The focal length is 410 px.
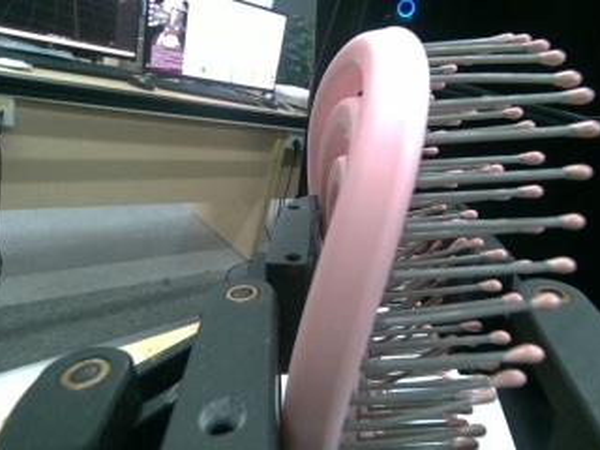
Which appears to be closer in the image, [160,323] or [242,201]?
[160,323]

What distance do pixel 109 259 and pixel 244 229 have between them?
596 mm

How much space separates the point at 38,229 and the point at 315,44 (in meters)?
1.439

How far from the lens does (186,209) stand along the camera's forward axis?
93.59 inches

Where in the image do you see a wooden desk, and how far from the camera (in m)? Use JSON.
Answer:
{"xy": [102, 141], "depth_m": 1.388}

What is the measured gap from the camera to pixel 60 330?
1344 mm

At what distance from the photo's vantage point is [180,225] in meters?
2.179

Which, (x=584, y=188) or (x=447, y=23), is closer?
(x=584, y=188)

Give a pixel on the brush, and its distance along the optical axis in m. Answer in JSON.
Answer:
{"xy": [355, 233], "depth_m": 0.056}

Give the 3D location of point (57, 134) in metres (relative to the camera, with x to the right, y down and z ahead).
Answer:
(-0.740, -0.279, 1.296)

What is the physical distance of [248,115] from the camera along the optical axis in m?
1.261

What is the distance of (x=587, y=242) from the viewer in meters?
0.977

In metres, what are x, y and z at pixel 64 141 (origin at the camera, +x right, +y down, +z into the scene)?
(-0.729, -0.260, 1.317)

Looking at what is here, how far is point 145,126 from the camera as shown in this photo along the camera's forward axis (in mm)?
1454

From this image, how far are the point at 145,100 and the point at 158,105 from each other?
38 mm

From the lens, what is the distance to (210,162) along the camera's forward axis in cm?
168.6

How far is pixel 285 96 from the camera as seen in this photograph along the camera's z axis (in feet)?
6.930

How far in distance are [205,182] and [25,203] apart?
2.020 feet

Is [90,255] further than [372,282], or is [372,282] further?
[90,255]
